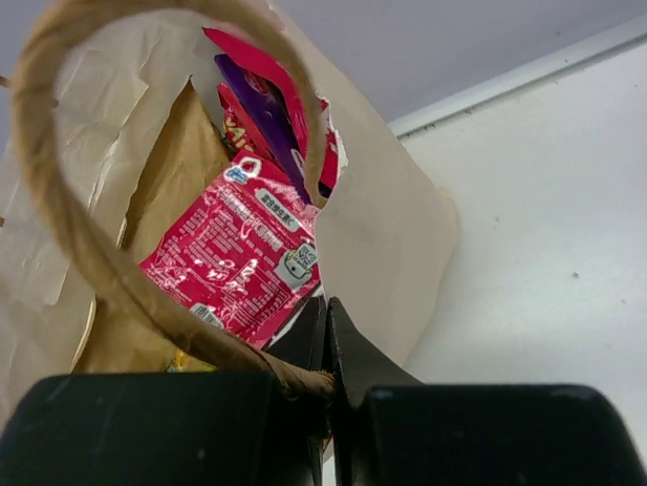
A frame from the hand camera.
How far is the spot at pixel (560, 266) from where the picture was taken? Answer in inches. Just the number.

14.3

Estimate the depth separation of the spot at pixel (607, 262) relative to the spot at pixel (274, 203). Answer in inches. Just the number.

3.4

From where the camera stands, is the spot at pixel (397, 388) or the spot at pixel (158, 229) closer?

spot at pixel (397, 388)

Tell me the distance between the camera and the pink packet at (237, 265). Answer in inches. Just the number.

10.5

